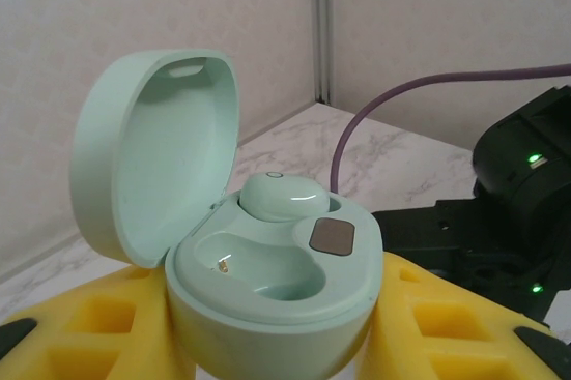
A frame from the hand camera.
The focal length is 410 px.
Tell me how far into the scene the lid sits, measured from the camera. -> 85 mm
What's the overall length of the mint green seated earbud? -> 21 mm
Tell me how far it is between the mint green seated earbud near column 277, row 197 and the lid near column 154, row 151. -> 29 mm
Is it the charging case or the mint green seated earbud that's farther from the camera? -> The mint green seated earbud
